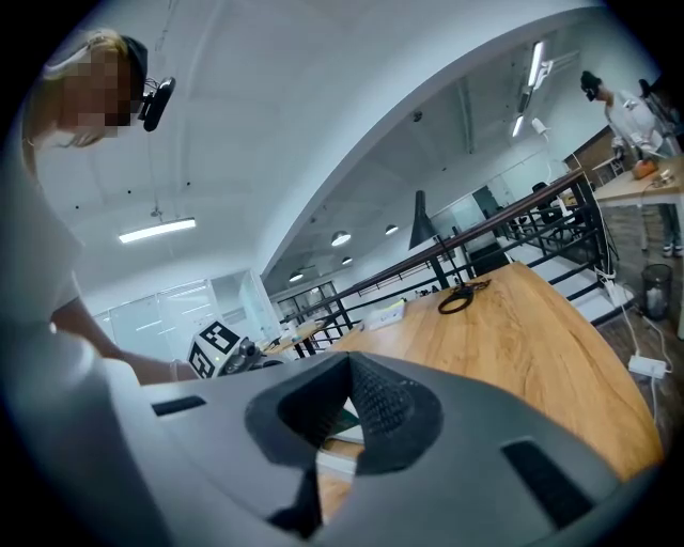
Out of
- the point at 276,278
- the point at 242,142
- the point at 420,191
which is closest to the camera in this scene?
the point at 420,191

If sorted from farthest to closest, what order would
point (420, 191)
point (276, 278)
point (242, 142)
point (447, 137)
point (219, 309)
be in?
point (276, 278) → point (447, 137) → point (219, 309) → point (242, 142) → point (420, 191)

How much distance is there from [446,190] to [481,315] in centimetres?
718.1

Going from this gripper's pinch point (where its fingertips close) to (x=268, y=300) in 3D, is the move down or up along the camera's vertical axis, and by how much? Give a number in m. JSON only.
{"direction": "down", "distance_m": 0.591}

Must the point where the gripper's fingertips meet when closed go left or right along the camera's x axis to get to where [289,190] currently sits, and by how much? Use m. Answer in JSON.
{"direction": "left", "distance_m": 0.796}

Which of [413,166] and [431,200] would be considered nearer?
[413,166]

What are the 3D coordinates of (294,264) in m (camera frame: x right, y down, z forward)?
(-1.974, -0.255, 5.988)

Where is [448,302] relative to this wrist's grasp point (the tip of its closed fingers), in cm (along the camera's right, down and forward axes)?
(45.6, 8.7, 53.0)

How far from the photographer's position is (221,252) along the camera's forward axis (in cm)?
296.3

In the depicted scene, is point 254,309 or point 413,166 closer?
point 254,309

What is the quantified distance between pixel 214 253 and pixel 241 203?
1.202m

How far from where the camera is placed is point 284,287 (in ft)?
19.341

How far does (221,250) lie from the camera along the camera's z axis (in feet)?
9.781

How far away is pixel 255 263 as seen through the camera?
3.400 metres

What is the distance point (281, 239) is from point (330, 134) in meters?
1.648

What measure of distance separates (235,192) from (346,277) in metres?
5.637

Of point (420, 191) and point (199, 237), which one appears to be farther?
point (199, 237)

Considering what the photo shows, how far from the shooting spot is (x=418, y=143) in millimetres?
3288

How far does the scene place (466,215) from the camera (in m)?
5.716

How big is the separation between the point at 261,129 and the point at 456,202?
7331 millimetres

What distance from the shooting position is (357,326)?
1.043 metres

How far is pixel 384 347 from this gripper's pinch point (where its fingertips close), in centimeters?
54.9

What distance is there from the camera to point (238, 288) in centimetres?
312.1

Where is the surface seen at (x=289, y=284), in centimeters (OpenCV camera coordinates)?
(-219.1, 52.4, 598.4)

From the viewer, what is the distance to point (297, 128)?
166.9cm

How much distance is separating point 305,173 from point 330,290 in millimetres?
5892

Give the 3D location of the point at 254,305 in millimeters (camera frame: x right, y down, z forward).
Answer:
(-2013, 749, 3248)
